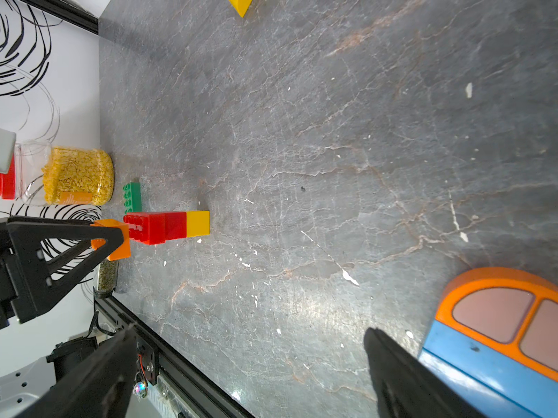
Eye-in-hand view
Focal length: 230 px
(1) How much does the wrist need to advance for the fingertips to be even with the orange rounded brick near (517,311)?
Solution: Approximately 2.3 cm.
